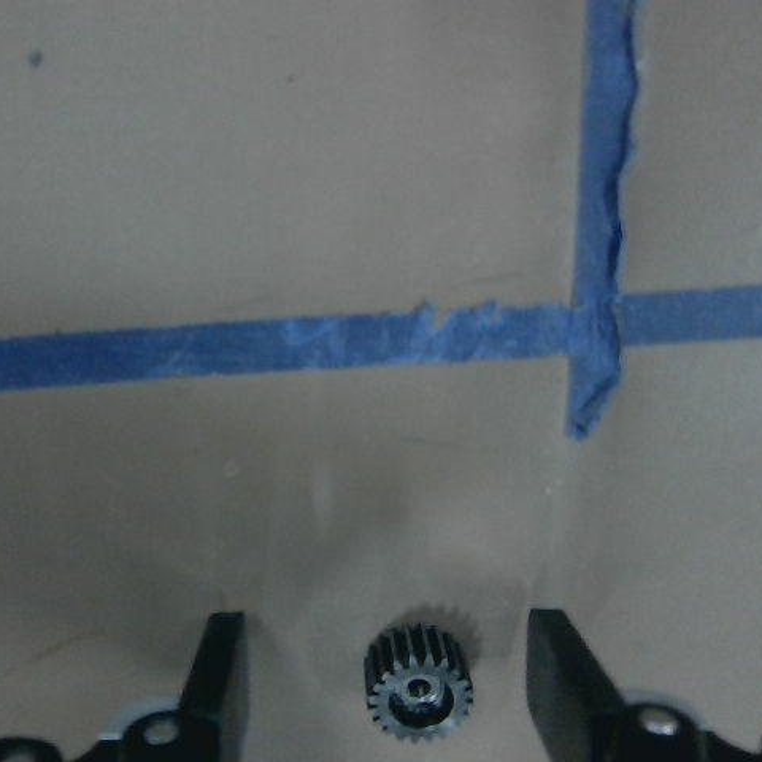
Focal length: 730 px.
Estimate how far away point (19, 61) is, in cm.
11.9
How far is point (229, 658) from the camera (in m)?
0.13
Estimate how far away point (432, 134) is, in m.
0.12
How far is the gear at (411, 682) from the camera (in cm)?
14.9
